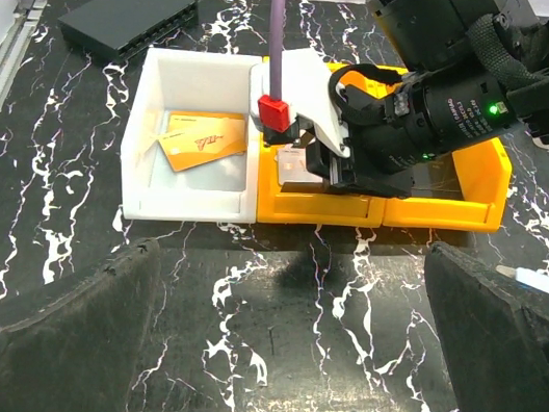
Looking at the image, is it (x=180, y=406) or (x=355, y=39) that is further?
(x=355, y=39)

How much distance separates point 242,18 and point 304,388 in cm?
52.4

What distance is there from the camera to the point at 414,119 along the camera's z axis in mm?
294

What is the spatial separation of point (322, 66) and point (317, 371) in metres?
0.24

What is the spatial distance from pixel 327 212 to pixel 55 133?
31.3 cm

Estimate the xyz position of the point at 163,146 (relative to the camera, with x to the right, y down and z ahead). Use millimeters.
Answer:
(-119, -65, 494)

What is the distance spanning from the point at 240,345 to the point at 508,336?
12.38 inches

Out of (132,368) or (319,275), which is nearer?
(132,368)

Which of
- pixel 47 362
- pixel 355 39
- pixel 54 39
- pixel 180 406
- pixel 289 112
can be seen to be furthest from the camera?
pixel 355 39

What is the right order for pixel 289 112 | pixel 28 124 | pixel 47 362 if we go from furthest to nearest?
1. pixel 28 124
2. pixel 289 112
3. pixel 47 362

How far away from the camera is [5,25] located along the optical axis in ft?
2.15

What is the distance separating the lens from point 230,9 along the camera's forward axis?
26.45 inches

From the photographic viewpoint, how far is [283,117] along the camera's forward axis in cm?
27.7

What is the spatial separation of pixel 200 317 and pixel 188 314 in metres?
0.01

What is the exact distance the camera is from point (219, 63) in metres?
0.48

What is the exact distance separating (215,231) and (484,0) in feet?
1.00

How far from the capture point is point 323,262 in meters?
0.43

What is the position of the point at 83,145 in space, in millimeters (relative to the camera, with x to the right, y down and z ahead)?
(-206, -66, 495)

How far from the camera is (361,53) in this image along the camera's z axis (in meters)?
0.64

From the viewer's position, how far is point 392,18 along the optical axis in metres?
0.25

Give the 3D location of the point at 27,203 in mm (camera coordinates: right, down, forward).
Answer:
(-239, -3, 447)

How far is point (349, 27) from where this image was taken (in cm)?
67.2
